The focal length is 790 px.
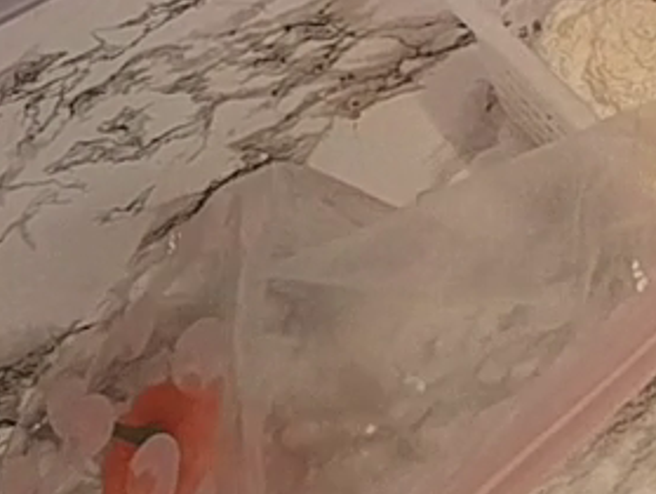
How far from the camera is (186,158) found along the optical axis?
1.486 feet

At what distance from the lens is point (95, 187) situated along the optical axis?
45.1 cm

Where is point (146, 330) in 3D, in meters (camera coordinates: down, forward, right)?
(0.043, 0.400, -0.093)

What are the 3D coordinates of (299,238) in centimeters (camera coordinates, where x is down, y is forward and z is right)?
(-0.4, 41.3, -1.5)

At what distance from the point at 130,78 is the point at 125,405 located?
0.219 meters

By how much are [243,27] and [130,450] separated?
280 millimetres

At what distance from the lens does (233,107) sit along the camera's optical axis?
46.9 cm

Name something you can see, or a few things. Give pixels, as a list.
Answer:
- pinkish-white zipper (591, 401)
- clear zip-top bag (473, 330)

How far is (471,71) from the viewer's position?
18.25 inches

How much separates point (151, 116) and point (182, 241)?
0.317 feet

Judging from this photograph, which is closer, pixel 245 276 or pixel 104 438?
pixel 104 438

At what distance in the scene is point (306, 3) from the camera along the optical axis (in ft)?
1.664

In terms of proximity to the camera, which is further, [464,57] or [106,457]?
[464,57]

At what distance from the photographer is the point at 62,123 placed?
0.480m

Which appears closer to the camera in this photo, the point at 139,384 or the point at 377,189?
the point at 139,384

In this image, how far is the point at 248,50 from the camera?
0.492 meters

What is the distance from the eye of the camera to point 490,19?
13.45 inches

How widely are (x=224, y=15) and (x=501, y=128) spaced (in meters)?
0.201
